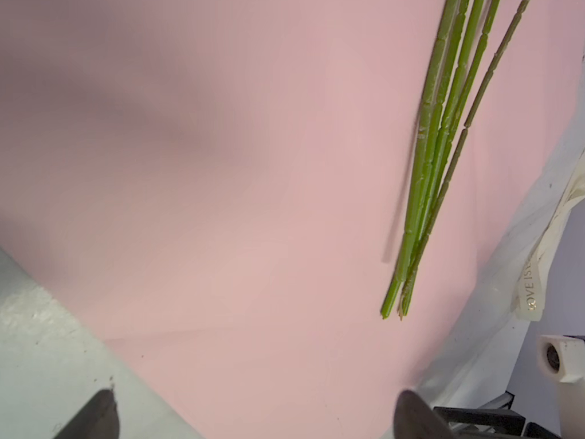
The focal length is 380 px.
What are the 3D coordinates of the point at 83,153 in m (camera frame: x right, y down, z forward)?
(-0.063, -0.019, 0.111)

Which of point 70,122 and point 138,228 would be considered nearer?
point 70,122

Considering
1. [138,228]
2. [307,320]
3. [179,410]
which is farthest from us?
[307,320]

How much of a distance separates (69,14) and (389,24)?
0.152 m

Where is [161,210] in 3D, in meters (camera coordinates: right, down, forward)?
(-0.047, -0.004, 0.135)

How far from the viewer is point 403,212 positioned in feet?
0.861

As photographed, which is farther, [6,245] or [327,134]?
[327,134]

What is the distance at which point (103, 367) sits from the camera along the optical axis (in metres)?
0.138

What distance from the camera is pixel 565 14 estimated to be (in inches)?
14.98

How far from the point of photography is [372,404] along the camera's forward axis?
12.42 inches

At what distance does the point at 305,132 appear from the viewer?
174 millimetres

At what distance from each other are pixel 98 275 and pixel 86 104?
0.053 meters

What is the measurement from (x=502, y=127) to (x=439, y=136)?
0.129 m

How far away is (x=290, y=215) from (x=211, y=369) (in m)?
0.075

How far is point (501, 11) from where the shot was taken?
28.1 cm

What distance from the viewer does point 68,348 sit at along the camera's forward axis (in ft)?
0.414

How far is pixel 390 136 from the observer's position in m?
0.224

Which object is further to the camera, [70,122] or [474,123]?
[474,123]

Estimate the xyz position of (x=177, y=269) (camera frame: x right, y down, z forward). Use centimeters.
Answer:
(-4.5, 1.7, 14.7)

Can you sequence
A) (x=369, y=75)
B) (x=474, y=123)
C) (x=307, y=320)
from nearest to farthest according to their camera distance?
(x=369, y=75) → (x=307, y=320) → (x=474, y=123)

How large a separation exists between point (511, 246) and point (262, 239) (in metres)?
0.398

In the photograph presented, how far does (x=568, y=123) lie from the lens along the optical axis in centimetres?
50.3

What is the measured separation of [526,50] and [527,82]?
0.033 meters
